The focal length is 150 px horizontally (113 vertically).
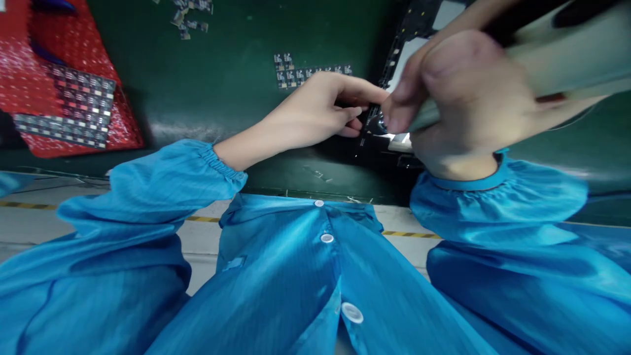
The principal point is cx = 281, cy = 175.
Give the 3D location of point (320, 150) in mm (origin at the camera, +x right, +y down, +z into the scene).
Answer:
(54, -46, 215)

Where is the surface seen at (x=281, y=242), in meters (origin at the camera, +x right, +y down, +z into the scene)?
(-0.001, 0.132, 0.230)

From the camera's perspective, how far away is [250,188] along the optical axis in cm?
23.1

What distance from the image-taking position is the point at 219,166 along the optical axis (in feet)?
0.472

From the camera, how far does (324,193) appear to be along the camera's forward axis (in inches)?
9.32

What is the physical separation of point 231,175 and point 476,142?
17.3cm

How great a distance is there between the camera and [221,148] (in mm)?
144

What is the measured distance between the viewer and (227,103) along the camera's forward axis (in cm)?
19.9

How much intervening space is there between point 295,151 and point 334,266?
205mm

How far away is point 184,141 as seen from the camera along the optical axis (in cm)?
16.4

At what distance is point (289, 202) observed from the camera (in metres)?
0.362

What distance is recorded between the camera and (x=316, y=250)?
0.222 meters

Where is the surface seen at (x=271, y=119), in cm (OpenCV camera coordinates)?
(-1.0, -6.7, 13.8)

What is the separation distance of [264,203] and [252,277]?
21.1cm

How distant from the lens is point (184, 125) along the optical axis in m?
0.203

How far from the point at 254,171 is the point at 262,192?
0.043m
